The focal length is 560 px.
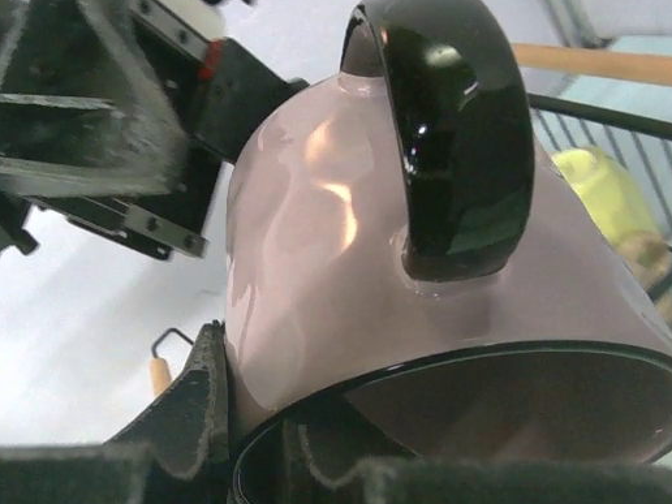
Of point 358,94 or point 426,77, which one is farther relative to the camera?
point 358,94

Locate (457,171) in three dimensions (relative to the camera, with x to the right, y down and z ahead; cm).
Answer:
(1.5, -1.0, 7.6)

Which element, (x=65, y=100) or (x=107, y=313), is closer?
(x=65, y=100)

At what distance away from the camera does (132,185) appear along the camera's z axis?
136mm

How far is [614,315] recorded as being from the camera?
0.310 ft

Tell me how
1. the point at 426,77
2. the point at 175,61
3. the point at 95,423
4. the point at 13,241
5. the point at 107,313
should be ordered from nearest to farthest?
1. the point at 426,77
2. the point at 175,61
3. the point at 13,241
4. the point at 107,313
5. the point at 95,423

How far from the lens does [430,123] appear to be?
7.5 cm

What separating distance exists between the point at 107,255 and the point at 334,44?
0.381m

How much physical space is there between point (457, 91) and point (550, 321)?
0.037 metres

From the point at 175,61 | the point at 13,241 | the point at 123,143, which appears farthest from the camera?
the point at 13,241

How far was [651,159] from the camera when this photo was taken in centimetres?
61.5

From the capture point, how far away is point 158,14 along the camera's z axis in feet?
0.725

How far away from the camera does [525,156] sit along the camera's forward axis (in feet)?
0.255

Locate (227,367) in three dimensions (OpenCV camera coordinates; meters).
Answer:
(-0.023, 0.024, 0.113)

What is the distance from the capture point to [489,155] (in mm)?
76

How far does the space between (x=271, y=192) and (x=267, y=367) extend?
0.127 feet

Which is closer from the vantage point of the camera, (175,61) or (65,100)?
(65,100)

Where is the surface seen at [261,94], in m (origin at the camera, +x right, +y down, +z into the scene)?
(-0.035, -0.072, 0.257)

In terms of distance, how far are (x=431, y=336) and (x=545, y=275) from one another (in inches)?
0.87

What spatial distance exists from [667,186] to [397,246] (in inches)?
22.94

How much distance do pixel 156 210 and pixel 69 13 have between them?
8.2 centimetres

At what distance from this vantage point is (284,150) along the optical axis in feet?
0.399

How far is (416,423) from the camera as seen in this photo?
14.2 centimetres
